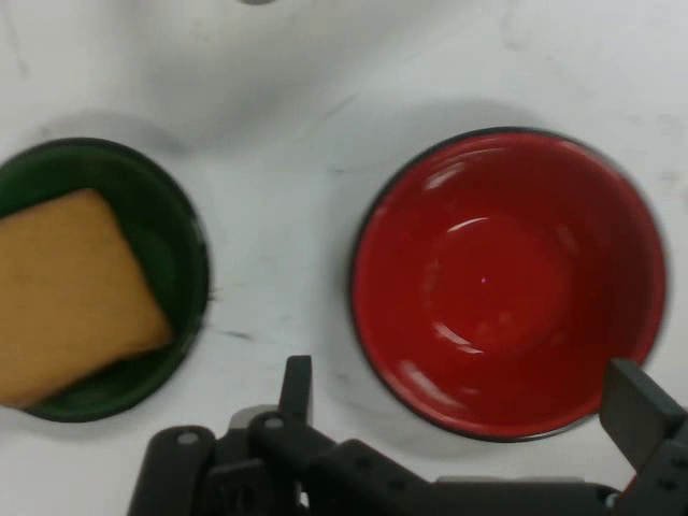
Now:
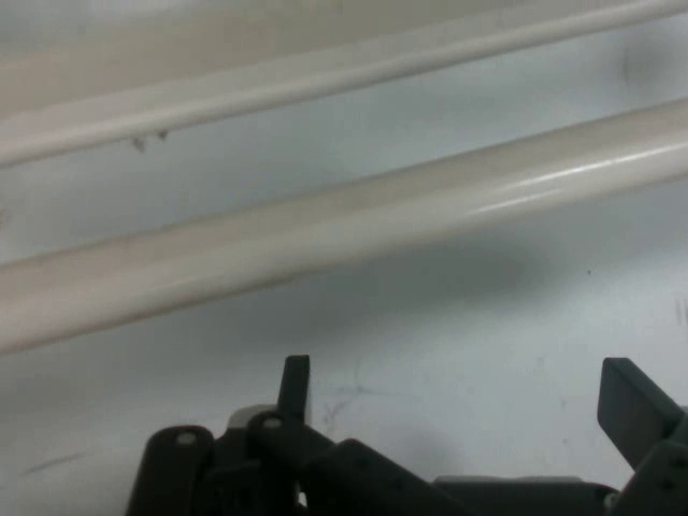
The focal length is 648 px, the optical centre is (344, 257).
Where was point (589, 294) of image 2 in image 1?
out of view
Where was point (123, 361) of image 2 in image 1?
[353, 34]
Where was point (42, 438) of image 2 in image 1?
[322, 94]
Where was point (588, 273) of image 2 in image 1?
out of view
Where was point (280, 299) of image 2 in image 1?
out of view
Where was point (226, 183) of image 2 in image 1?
out of view
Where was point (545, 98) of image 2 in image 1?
out of view
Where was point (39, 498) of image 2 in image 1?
[334, 129]
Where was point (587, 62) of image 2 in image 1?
out of view
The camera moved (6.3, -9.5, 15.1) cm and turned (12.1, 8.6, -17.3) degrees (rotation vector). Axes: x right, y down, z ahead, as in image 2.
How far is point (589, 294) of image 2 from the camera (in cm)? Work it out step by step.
Same point in image 1: out of view, so can't triangulate
Estimated depth ≈ 29.1 cm
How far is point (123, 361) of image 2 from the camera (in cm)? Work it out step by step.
Same point in image 1: (353, 34)
Lens distortion: small
Corrected for the turn = (353, 34) rotated by (-12.1, -8.6, 17.3) degrees = (301, 174)
Disparity in y = 174 − 361 = -187 px
Pixels from centre = 174 − 257 = -83 px
Depth = (focal length × move down − pixels from centre × move ahead) / disparity = (648 × (-9.5) − (-83) × 15.1) / (-187) = (-6156 − (-1253.3)) / (-187) = -4902.7 / (-187) = 26.2 cm
